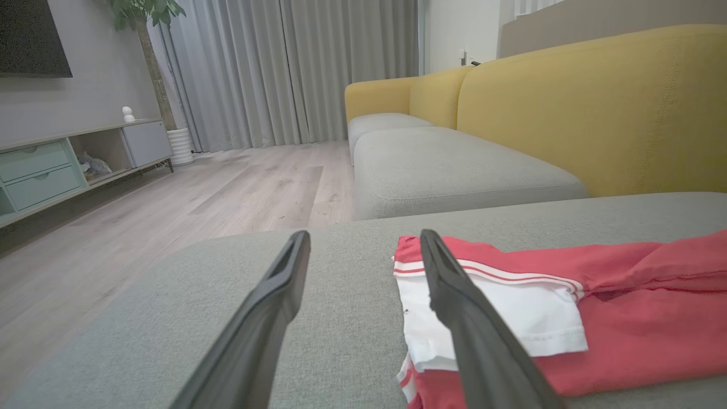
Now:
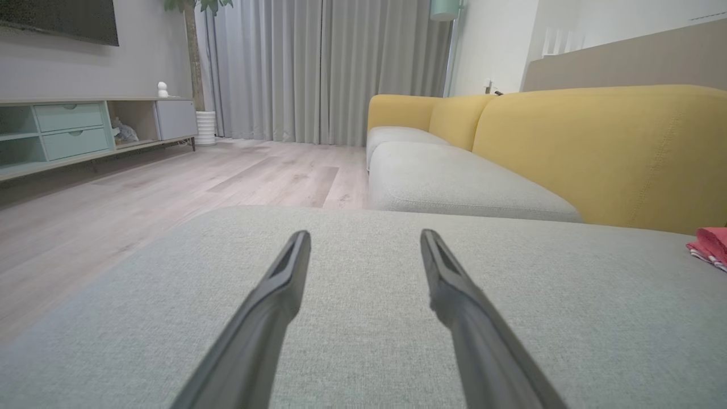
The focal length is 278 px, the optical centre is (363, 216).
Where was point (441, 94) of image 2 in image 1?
[416, 73]
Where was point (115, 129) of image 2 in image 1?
[84, 165]
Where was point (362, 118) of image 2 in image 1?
[339, 110]
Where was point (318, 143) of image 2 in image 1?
[299, 143]
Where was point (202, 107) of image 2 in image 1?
[173, 125]
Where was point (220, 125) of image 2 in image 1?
[196, 141]
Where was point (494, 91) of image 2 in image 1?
[470, 61]
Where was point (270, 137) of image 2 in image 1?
[249, 145]
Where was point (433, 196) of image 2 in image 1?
[422, 191]
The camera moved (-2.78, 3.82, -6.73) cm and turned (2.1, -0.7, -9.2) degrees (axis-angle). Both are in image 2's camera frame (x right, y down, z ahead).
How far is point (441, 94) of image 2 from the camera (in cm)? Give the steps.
Match in image 1: (416, 73)
Lens distortion: small
Without the rotation = (416, 73) rotated by (-2.1, 0.7, 9.2) degrees = (440, 96)
Shift in y = 96 - 94 = 2 px, too small to triangulate
Estimated depth: about 356.1 cm
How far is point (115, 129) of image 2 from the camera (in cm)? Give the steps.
Match in image 1: (84, 165)
Lens distortion: too large to triangulate
Estimated depth: about 198.5 cm
